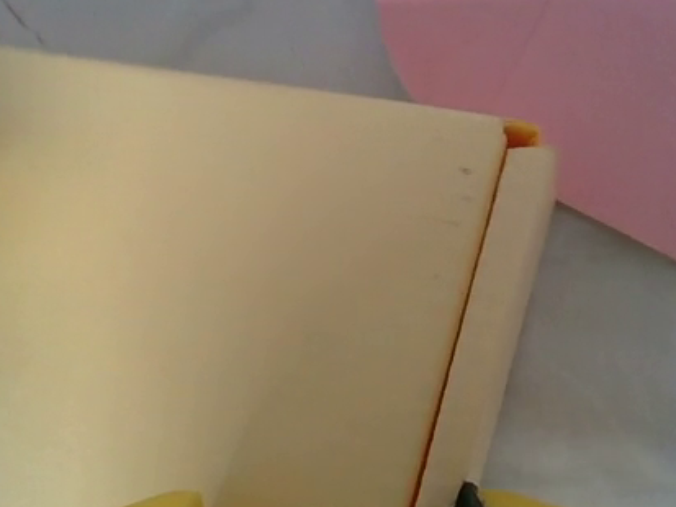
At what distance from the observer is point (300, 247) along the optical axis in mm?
93

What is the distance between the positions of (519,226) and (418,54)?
0.060 m

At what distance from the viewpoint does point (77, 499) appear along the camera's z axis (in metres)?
0.105

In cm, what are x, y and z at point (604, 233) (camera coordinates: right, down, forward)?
(4.8, -0.4, 11.7)

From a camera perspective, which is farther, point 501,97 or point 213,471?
point 501,97

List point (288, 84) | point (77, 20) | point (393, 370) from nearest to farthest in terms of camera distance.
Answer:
1. point (393, 370)
2. point (288, 84)
3. point (77, 20)

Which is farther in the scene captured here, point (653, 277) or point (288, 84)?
point (288, 84)

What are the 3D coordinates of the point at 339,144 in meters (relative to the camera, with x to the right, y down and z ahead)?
(0.000, -0.015, 0.092)

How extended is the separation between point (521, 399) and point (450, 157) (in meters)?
0.057

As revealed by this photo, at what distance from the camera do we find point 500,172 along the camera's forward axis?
0.277ft

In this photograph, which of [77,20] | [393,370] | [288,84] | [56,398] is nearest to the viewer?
[393,370]

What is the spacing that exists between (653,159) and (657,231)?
0.50 inches

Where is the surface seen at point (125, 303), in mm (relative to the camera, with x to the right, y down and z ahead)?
(-35, 8, 105)

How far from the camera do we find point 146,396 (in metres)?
0.101

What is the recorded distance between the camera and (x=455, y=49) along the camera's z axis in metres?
0.128

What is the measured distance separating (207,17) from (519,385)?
0.105 meters

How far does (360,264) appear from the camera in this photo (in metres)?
0.089

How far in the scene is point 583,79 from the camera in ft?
0.393

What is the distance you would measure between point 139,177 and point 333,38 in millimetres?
56

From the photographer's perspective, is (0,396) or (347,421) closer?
(347,421)

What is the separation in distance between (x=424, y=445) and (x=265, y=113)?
5.3cm

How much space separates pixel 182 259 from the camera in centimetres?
10.1

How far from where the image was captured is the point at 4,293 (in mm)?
115
